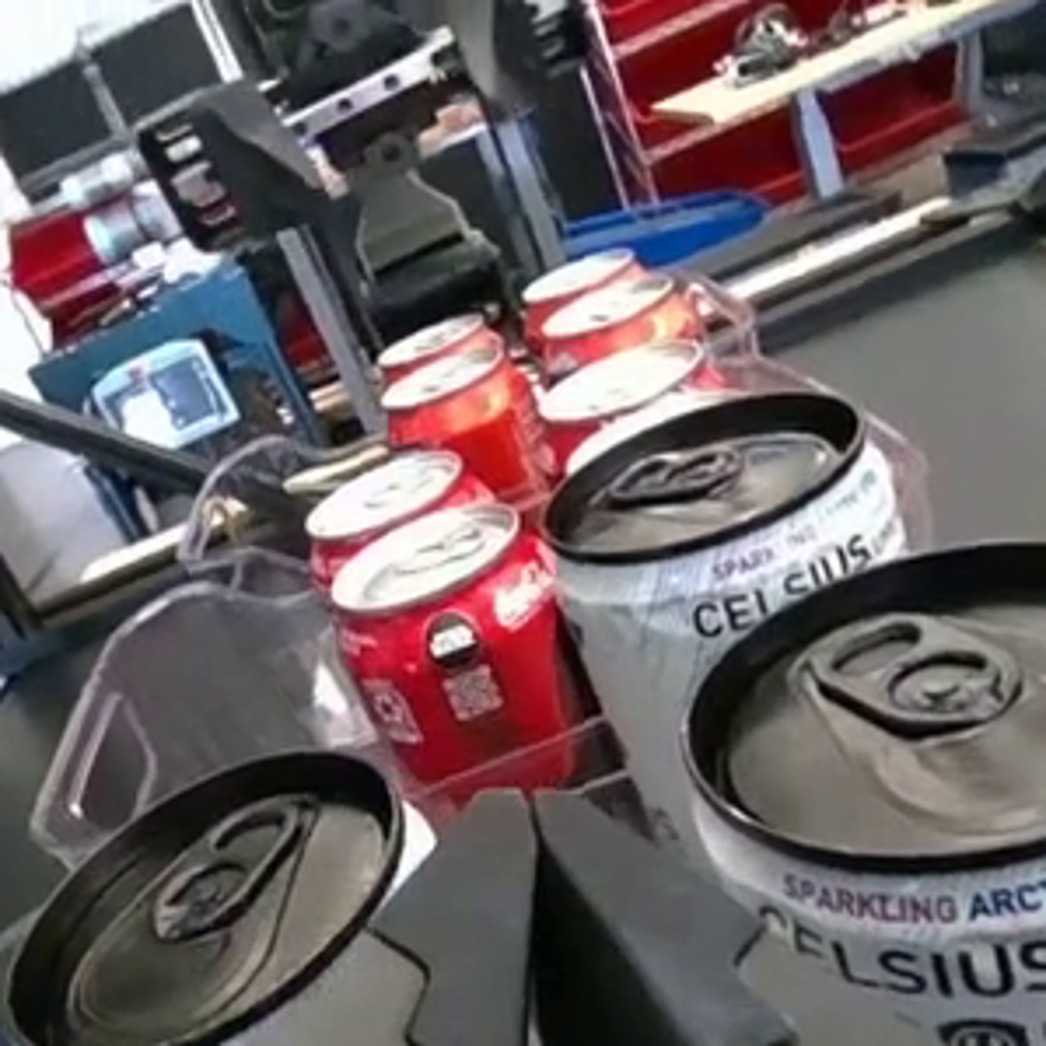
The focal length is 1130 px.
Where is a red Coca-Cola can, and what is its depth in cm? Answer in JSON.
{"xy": [421, 484], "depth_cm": 35.1}
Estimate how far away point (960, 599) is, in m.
0.13
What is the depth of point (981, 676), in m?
0.12
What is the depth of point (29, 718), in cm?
71.3
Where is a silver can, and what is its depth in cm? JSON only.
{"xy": [995, 746], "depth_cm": 10.8}
